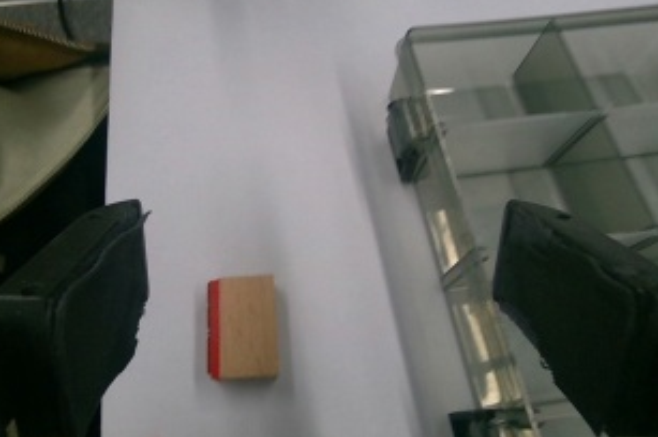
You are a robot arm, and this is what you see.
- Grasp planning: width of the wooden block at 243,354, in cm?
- 2.4 centimeters, roughly.
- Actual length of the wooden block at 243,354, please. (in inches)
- About 1.4 inches, I think.
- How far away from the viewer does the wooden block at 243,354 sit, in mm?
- 160 millimeters, roughly.
